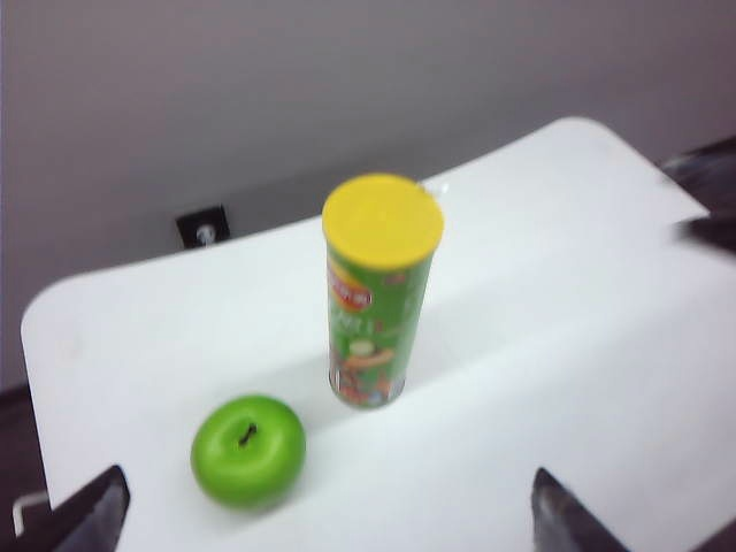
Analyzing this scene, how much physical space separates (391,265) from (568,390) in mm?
264

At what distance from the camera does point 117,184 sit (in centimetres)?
83.2

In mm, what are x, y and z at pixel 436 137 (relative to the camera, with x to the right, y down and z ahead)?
(122, -291, 1083)

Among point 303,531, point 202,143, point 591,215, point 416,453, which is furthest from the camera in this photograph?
point 202,143

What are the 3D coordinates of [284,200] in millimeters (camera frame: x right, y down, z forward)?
(-183, -151, 1025)

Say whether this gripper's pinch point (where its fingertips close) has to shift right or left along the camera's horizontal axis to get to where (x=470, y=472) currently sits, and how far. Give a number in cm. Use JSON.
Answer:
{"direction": "right", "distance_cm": 8.3}

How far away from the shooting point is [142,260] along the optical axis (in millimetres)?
983

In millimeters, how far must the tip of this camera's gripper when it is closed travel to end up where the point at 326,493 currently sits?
332

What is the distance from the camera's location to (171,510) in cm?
38.8

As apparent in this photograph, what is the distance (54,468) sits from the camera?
1.316 feet

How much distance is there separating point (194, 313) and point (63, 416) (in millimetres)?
133

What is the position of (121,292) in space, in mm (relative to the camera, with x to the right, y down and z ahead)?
(-247, 15, 505)

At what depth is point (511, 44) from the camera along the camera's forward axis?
986 mm

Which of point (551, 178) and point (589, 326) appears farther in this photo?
point (551, 178)

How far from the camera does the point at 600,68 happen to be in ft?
3.802

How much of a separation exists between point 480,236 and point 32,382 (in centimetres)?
44.6

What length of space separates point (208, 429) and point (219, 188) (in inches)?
25.57

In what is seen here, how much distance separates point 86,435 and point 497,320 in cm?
36.9

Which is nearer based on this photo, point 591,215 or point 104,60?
point 591,215

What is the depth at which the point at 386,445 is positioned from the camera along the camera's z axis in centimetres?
42.5

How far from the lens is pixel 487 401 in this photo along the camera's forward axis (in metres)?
0.452

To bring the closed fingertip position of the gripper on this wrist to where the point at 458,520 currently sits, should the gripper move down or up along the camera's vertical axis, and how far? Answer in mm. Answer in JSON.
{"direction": "down", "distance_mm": 144}

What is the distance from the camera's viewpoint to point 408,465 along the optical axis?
416mm

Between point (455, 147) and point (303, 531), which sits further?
point (455, 147)

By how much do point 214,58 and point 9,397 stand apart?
0.892m

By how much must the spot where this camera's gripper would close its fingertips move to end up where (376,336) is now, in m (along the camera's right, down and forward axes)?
(0.008, 0.002, 0.254)

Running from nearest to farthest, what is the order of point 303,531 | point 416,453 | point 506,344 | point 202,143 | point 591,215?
1. point 303,531
2. point 416,453
3. point 506,344
4. point 591,215
5. point 202,143
